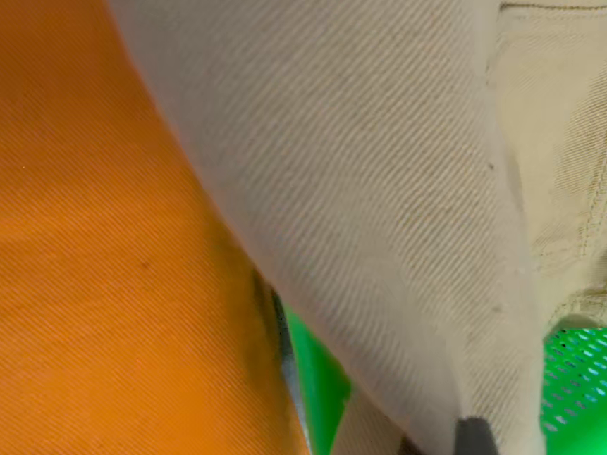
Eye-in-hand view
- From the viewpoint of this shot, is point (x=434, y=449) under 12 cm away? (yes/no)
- yes
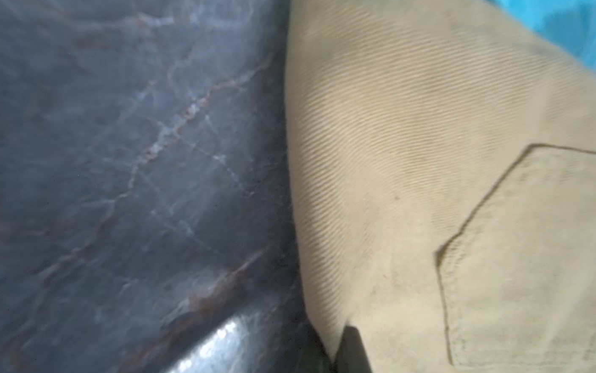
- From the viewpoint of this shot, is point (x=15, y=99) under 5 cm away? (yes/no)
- no
